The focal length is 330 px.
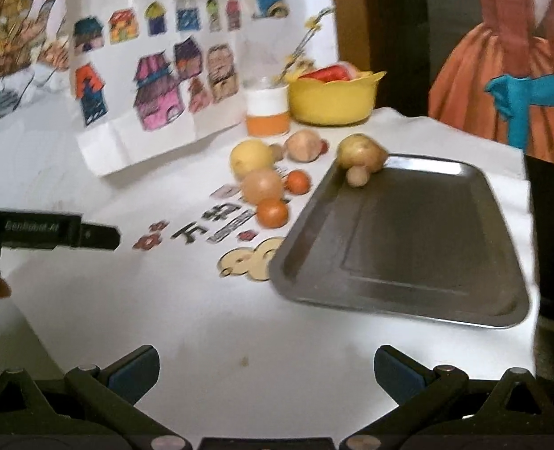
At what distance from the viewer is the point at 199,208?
386 millimetres

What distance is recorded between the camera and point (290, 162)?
0.48 m

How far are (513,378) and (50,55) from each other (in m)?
0.48

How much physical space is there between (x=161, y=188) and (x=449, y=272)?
374mm

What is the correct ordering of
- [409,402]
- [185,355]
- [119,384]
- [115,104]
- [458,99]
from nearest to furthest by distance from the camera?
[409,402]
[119,384]
[185,355]
[115,104]
[458,99]

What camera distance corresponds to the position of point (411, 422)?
5.7cm

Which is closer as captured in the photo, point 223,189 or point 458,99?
point 223,189

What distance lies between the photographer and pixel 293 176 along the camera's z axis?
15.16 inches

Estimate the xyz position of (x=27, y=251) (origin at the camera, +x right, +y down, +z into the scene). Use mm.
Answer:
(-314, 22, 334)

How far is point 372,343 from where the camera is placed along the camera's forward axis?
201mm

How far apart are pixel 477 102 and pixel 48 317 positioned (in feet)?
3.31

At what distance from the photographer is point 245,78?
1.915ft

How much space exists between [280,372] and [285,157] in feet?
1.21

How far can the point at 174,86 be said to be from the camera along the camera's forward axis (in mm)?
450

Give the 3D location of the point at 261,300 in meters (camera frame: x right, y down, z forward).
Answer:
(-0.012, 0.056, 0.246)

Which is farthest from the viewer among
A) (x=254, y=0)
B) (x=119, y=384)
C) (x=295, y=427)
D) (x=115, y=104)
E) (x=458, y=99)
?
(x=458, y=99)

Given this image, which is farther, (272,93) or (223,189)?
(272,93)

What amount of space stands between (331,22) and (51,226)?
2.453 feet

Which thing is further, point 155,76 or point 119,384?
point 155,76

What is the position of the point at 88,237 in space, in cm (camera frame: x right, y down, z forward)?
(-13.0, 0.6, 20.4)

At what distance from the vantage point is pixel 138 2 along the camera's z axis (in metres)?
0.36

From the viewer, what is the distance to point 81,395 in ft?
0.20

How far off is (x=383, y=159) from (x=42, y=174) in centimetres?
43.1
